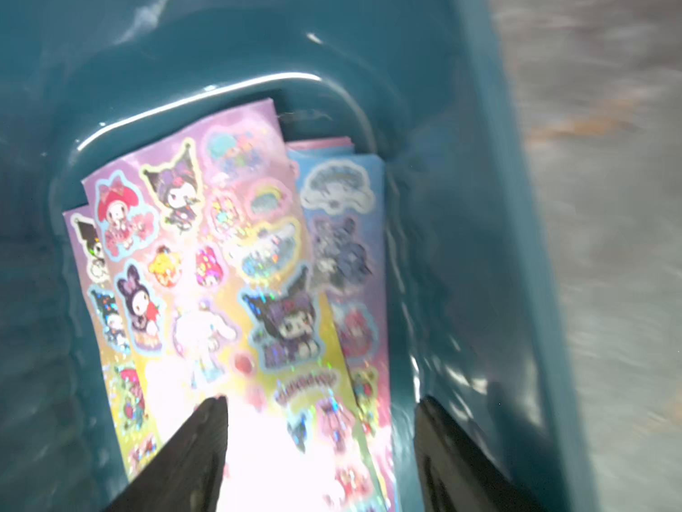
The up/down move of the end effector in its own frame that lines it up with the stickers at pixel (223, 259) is 2.9 cm up.
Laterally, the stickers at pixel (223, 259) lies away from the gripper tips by 3.8 cm left.
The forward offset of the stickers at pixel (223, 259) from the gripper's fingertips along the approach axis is 3.8 cm.
